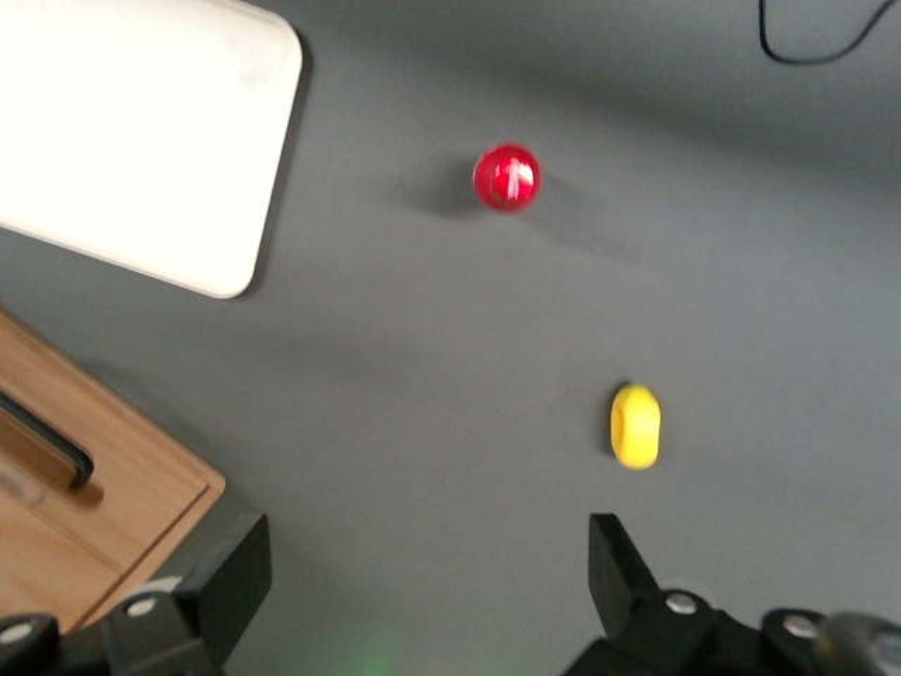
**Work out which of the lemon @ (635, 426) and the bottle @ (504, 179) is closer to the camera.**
Looks like the bottle.

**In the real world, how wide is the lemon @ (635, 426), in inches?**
The lemon @ (635, 426): about 1.9 in.

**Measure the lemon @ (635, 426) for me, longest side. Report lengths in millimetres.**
It measures roughly 85 mm.

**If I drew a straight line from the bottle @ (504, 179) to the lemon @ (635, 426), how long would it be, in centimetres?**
Close to 29.4 cm.

